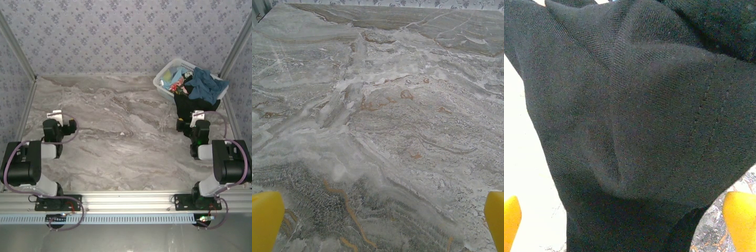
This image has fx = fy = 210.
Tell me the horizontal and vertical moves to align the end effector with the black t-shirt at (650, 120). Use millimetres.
10 mm to the right / 42 mm up.

